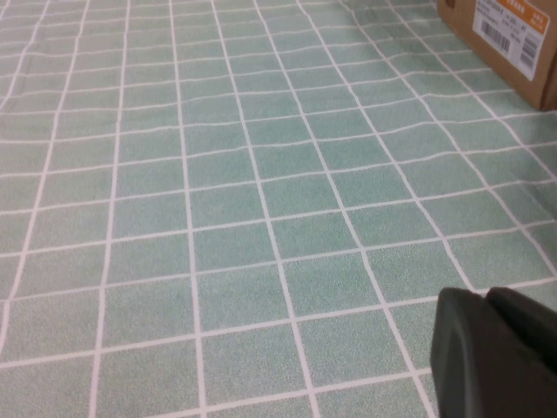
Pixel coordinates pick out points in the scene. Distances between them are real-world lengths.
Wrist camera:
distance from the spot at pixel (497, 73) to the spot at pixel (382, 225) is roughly 23.1 cm
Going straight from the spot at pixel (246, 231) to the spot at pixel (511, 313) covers 22.6 cm.
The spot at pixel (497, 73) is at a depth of 45.7 cm.
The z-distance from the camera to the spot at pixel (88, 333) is 26.2 cm.
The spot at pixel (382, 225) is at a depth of 31.3 cm.
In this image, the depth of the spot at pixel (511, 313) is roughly 9.7 cm.
